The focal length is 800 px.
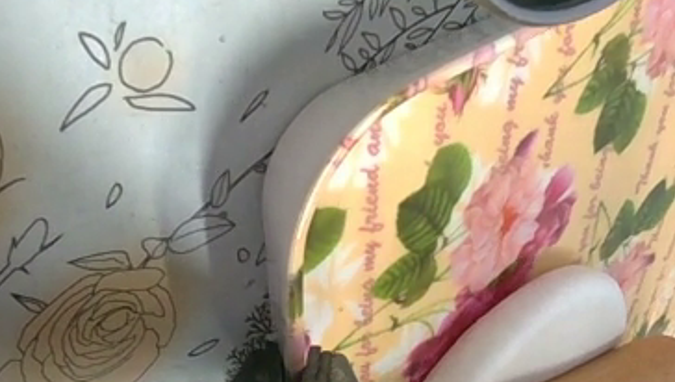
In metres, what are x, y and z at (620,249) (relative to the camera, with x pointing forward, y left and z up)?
(0.236, -0.083, -0.018)

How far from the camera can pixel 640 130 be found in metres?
0.207

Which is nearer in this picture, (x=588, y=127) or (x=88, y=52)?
(x=88, y=52)

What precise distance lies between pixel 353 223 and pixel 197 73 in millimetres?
44

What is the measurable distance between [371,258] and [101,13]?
72 millimetres

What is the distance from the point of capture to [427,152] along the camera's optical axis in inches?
5.81

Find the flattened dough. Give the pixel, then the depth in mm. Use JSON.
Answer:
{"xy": [512, 342], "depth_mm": 194}

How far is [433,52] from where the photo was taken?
0.443 ft

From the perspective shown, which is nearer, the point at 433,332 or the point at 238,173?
the point at 238,173

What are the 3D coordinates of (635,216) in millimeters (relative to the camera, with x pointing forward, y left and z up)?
(232, -85, -8)

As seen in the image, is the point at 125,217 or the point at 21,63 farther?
the point at 125,217

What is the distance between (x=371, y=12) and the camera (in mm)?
128

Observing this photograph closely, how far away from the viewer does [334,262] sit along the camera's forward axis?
0.144m

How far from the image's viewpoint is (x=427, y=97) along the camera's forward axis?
0.140 meters

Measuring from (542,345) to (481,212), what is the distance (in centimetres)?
5.4

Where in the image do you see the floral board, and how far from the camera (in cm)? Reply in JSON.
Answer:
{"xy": [635, 95], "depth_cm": 19.5}

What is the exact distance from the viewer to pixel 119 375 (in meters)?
0.127

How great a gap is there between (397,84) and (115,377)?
6.5cm

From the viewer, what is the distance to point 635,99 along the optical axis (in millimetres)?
195
